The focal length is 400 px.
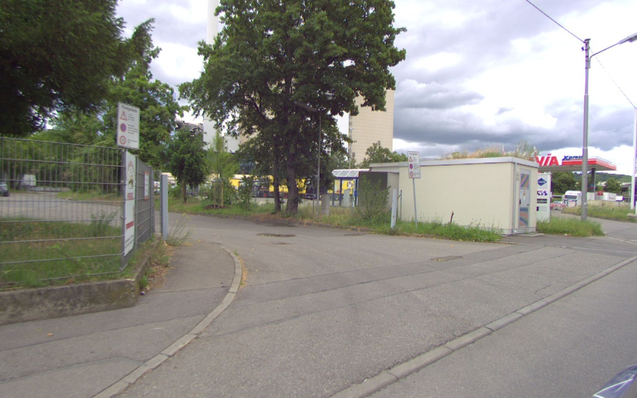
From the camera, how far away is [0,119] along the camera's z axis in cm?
722

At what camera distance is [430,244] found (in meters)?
12.1

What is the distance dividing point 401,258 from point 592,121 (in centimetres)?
1497

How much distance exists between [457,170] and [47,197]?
15481mm

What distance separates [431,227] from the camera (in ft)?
49.3

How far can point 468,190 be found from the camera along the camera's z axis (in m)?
16.5

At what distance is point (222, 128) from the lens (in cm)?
2120

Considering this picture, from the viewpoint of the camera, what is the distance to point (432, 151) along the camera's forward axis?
58.8 ft

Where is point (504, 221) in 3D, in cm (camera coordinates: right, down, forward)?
(692, 79, 1552)

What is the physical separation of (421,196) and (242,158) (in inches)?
421

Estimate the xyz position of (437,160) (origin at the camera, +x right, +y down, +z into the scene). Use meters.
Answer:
(5.03, -1.57, 17.34)

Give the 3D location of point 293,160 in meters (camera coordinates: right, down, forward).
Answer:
(-1.28, -1.87, 19.80)

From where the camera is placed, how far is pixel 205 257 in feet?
24.4

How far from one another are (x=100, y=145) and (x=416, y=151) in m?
12.9

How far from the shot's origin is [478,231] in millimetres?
14277

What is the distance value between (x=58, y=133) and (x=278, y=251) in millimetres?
59612

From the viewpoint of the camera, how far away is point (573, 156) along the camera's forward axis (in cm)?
4339

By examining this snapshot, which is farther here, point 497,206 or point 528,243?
point 497,206

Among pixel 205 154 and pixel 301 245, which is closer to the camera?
pixel 301 245

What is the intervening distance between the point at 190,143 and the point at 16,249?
22110 mm

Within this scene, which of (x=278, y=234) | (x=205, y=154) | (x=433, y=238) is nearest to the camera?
(x=278, y=234)

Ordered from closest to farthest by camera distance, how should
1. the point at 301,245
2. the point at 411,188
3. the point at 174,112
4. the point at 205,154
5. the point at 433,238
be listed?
the point at 301,245
the point at 433,238
the point at 411,188
the point at 205,154
the point at 174,112
